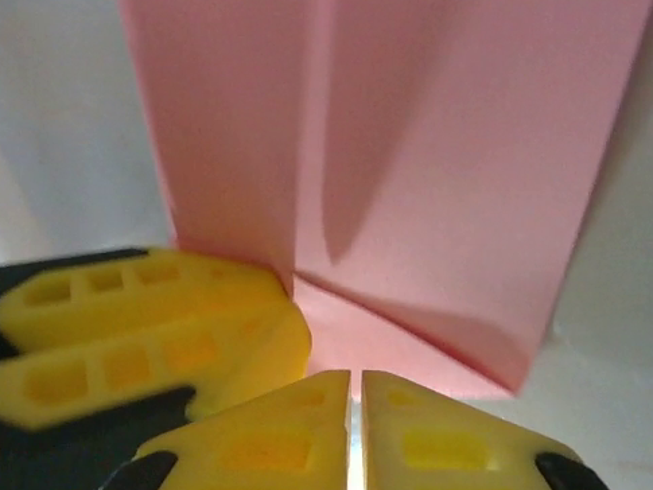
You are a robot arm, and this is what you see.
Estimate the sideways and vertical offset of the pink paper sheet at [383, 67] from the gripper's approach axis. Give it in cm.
0.4 centimetres to the right, 5.3 centimetres up
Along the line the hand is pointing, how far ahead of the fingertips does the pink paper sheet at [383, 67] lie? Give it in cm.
1.9 centimetres
